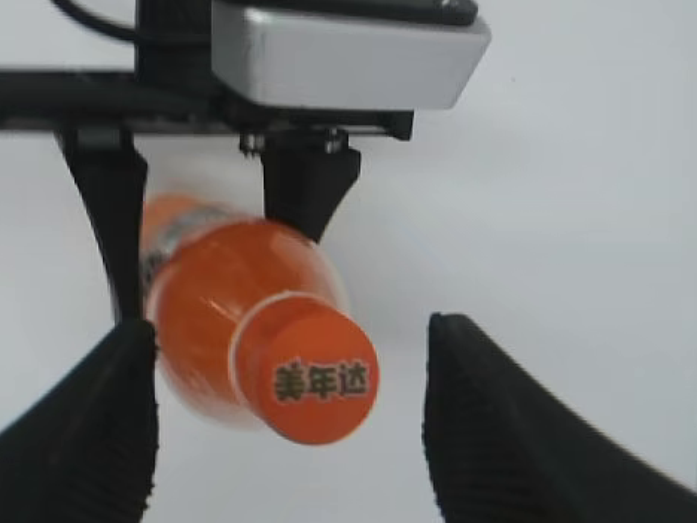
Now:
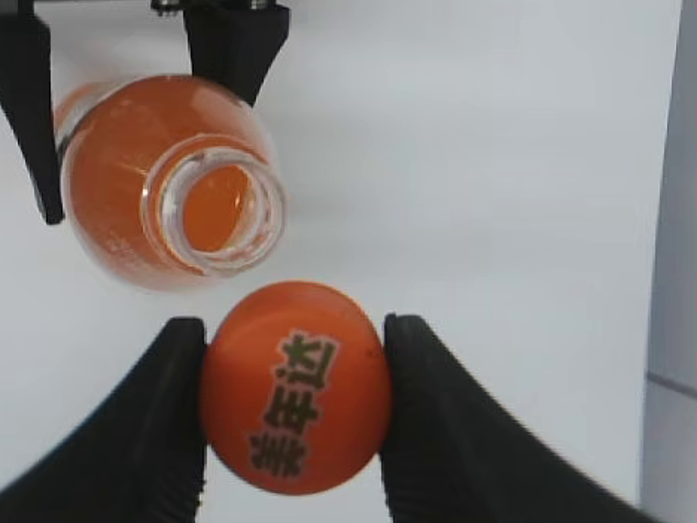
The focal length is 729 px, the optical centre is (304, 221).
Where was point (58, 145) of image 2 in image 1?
[142, 263]
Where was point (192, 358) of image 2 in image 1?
on the gripper
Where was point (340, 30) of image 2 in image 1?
[405, 164]
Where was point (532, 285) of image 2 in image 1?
hidden
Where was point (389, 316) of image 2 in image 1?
on the gripper
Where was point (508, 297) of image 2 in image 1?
hidden
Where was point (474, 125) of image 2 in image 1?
[531, 265]
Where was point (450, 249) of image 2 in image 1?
hidden
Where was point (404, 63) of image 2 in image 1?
[465, 199]
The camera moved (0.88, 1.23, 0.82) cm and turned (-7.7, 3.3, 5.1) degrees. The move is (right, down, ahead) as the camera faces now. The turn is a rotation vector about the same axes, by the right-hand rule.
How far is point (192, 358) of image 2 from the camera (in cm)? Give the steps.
In image 1: it moves with the camera, so can't triangulate
Estimated depth ~ 10.5 cm
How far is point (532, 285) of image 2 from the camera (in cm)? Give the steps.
In image 1: hidden, so can't triangulate
Estimated depth ~ 46.5 cm
